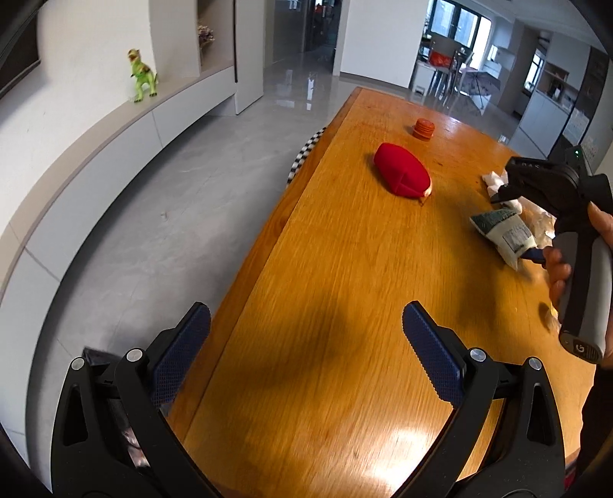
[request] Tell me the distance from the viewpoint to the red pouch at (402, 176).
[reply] Depth: 24.0 cm.
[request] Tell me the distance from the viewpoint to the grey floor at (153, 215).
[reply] Depth: 77.4 cm.
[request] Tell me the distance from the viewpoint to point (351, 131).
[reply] Depth: 33.8 cm.
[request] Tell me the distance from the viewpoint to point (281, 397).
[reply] Depth: 13.1 cm.
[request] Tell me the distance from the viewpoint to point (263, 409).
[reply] Depth: 12.5 cm.
